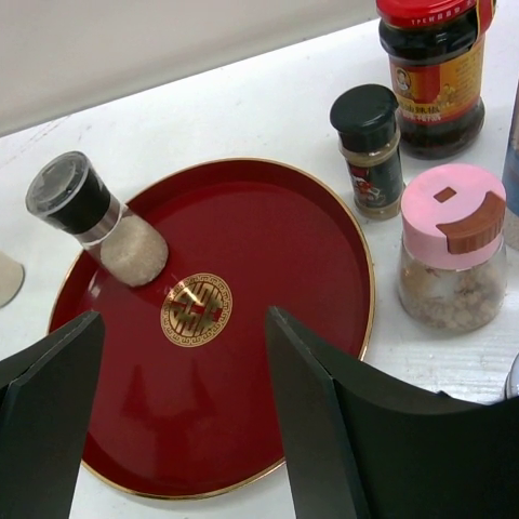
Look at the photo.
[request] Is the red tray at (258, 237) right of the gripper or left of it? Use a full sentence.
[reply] In the photo, the red tray at (258, 237) is found to the right of the gripper.
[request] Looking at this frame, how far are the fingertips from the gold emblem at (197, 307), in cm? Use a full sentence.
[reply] The distance from the fingertips to the gold emblem at (197, 307) is 22.8 cm.
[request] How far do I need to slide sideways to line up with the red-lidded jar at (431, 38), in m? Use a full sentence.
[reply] In the left-right direction, the red-lidded jar at (431, 38) is displaced from the claw by 0.151 m right.
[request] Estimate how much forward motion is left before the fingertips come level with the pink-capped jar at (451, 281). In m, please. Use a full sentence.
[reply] Moving straight along its axis, the tool tip reaches the level of the pink-capped jar at (451, 281) after 0.061 m.
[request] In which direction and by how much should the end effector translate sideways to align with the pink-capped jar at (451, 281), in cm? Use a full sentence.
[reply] The side-to-side move that centers the gripper on the pink-capped jar at (451, 281) is 14.7 cm right.
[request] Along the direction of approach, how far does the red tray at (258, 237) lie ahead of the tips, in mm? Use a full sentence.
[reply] Counting only the direction the gripper points, the red tray at (258, 237) is ahead of the jaw tips by 184 mm.
